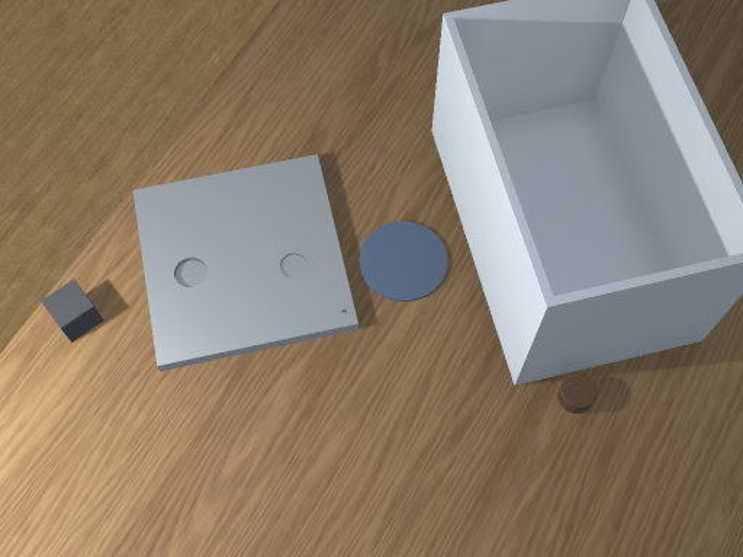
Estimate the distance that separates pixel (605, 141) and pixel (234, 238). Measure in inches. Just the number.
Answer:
17.6
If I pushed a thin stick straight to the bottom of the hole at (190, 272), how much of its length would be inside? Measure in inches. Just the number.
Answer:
0.3
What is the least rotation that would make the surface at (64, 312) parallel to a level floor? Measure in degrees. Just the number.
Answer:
0
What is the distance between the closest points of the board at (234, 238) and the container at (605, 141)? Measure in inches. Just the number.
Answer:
5.5
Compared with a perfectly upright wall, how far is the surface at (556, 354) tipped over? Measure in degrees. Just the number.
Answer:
0
